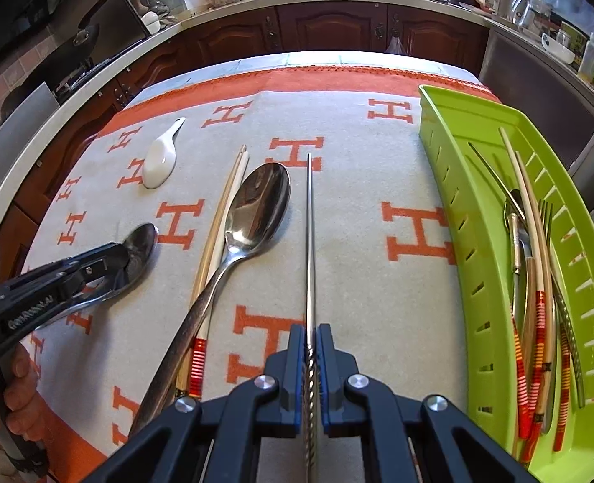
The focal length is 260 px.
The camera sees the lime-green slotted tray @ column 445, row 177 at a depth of 148 mm.
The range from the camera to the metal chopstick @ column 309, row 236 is 157 mm.
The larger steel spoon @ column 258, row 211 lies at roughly 153 mm from the camera.
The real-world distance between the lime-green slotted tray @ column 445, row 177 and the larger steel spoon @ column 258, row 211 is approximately 126 mm.
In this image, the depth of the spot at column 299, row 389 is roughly 74 mm.
